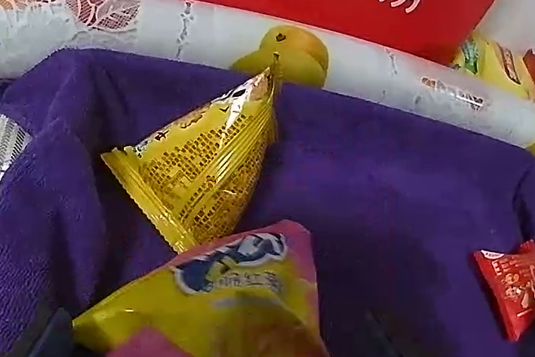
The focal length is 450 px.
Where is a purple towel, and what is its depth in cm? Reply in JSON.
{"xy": [379, 196], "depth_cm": 24.9}
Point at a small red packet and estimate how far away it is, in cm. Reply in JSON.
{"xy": [516, 285], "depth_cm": 20.8}
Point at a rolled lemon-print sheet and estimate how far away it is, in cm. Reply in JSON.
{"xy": [75, 26], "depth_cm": 19.7}
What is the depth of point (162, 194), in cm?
18.9
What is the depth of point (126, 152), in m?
0.20
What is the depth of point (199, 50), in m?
0.22
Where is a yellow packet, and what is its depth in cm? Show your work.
Location: (208, 167)
Opposite edges: (186, 114), (240, 217)
Span in the image = sqrt((240 - 186)**2 + (217 - 114)**2) = 116 px
Physical span ~ 4.8 cm
Distance = focal length * physical span / span in the image = 450 * 4.8 / 116 = 18.6 cm
